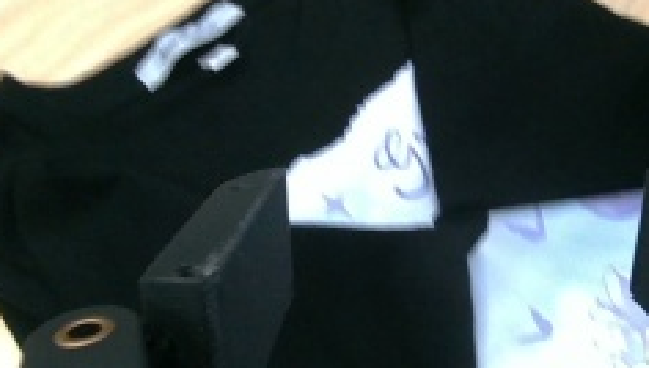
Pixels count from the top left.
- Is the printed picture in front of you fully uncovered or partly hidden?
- It is partly hidden by cloth lying over it.
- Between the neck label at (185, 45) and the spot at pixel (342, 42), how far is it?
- 0.072 m
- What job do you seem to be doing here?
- I seem to be folding or straightening a shirt on a table.
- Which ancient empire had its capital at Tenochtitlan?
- The Aztec Empire
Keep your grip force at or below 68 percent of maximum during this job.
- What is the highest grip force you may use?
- 68 percent of maximum
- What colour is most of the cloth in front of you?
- Black
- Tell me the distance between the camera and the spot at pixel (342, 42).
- 0.279 m
